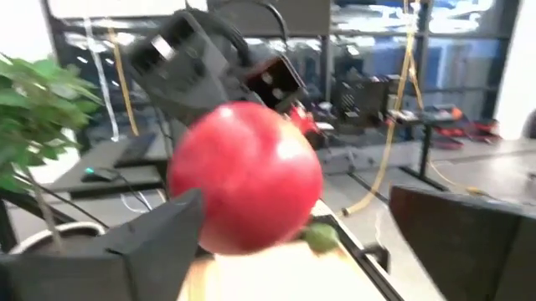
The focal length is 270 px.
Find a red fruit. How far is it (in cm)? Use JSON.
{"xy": [244, 155], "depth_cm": 14.4}
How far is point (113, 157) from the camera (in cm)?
111.7
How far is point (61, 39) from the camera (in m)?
2.944
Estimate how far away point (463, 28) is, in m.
3.940
